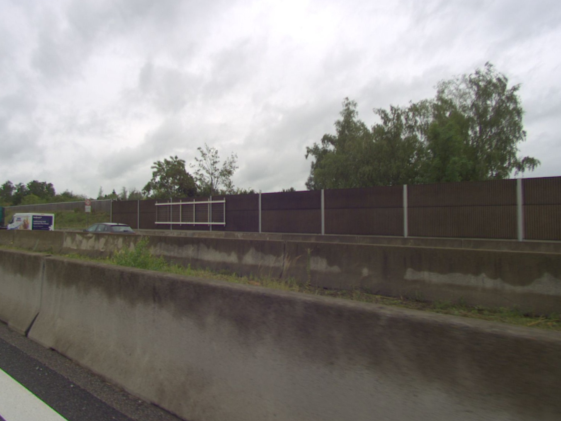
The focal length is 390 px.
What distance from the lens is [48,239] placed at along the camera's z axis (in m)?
17.2

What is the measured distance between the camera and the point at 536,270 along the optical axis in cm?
634

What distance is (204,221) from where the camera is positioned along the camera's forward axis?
35977mm

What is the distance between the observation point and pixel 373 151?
1407 inches

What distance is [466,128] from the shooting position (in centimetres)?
3850

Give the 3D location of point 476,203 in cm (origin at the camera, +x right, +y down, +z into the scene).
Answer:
(1099, -40, 2274)

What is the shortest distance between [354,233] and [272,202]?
7522 mm

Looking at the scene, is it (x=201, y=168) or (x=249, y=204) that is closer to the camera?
(x=249, y=204)

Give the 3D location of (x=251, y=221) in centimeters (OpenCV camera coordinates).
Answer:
(-252, 94, 3260)

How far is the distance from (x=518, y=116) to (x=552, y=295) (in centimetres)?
3529

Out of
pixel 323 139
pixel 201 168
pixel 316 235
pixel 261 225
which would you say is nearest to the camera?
pixel 316 235

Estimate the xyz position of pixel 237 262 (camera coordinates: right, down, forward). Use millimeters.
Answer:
(-1152, 1322, 10053)

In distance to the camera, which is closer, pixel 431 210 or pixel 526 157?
pixel 431 210

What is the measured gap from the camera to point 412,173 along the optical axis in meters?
36.0

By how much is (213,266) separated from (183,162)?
51.9 metres

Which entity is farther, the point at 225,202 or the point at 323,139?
the point at 323,139

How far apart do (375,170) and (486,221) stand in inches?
535

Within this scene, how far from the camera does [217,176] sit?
2310 inches

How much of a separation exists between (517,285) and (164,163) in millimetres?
54750

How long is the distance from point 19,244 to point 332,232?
1950 cm

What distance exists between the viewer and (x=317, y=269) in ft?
28.3

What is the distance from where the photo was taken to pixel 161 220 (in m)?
40.0

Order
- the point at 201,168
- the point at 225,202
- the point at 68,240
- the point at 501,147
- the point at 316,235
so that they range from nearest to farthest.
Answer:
the point at 68,240 < the point at 316,235 < the point at 225,202 < the point at 501,147 < the point at 201,168
